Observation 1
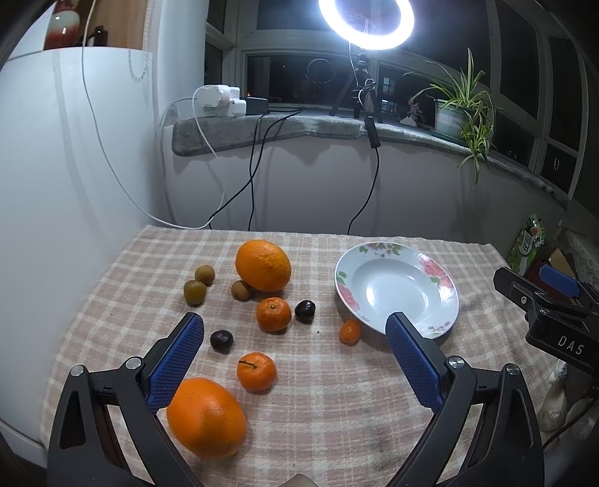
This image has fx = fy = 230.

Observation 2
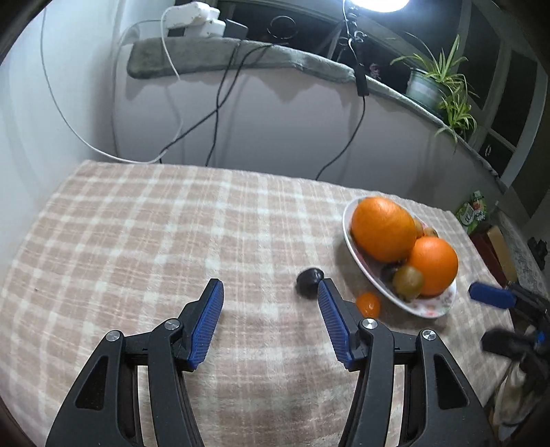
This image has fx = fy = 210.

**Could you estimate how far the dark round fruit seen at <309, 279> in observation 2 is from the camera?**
I'd say 17.0 centimetres.

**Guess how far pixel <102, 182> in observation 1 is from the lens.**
Pixel <102, 182> in observation 1 sits about 28.2 centimetres away.

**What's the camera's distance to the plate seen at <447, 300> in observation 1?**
About 25.7 centimetres.

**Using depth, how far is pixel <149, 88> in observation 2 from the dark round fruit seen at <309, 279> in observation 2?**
Close to 42.7 centimetres.

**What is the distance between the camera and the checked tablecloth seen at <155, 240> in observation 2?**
The depth is 18.0 centimetres.

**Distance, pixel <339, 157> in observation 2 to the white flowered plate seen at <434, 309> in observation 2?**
Straight line: 39.5 centimetres.

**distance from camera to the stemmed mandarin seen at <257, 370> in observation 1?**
Looks like 18.2 centimetres.

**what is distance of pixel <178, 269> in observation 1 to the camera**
Depth: 32.4 centimetres.

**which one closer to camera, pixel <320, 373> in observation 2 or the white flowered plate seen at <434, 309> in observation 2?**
Closer: pixel <320, 373> in observation 2

